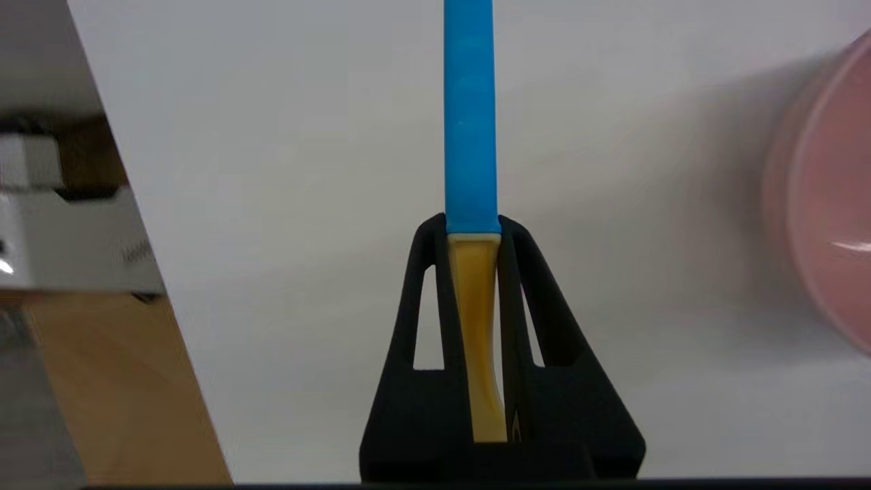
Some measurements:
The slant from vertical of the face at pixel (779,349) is 90 deg.
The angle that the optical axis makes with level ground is 74 deg.
